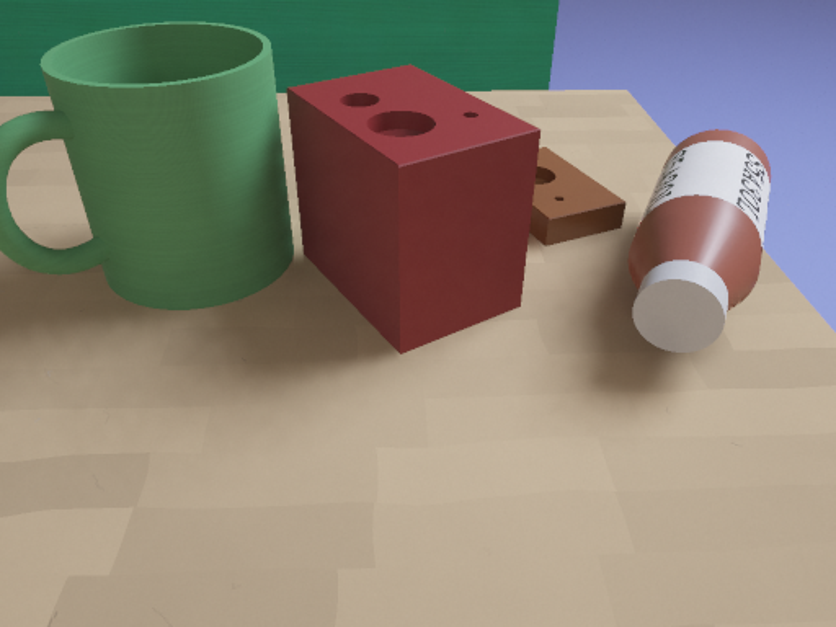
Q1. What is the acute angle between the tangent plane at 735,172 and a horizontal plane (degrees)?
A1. 17 degrees

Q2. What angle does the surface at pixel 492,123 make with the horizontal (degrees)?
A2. 0 degrees

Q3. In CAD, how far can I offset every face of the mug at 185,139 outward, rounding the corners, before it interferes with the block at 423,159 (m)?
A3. 0.004 metres

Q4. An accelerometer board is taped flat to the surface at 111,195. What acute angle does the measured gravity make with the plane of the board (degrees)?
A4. 0 degrees

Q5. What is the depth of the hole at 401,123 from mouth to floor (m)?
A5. 0.007 metres

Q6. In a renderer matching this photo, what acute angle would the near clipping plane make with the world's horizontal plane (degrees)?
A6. 54 degrees

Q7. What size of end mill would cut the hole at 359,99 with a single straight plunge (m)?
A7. 0.015 metres

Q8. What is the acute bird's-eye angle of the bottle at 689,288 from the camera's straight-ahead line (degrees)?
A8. 24 degrees

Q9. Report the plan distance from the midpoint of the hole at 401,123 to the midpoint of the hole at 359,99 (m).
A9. 0.028 metres

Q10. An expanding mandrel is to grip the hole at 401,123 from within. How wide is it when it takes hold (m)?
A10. 0.024 metres

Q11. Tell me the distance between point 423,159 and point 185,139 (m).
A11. 0.086 metres

